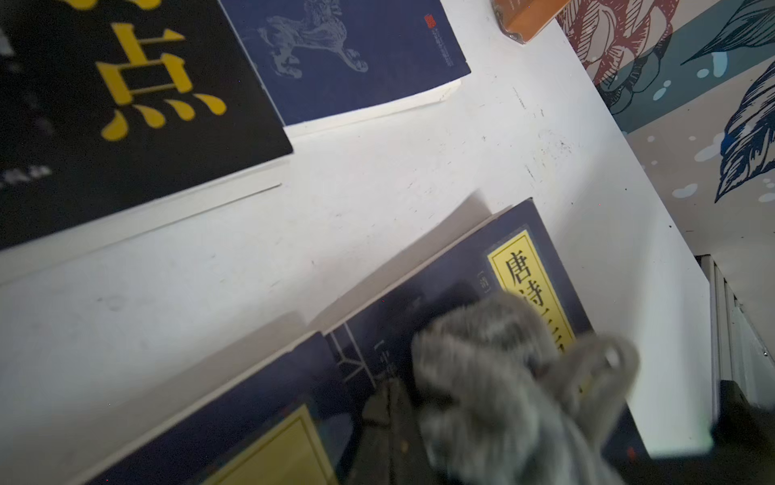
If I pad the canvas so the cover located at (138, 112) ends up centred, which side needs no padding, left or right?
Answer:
right
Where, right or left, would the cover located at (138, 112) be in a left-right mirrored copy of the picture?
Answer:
right
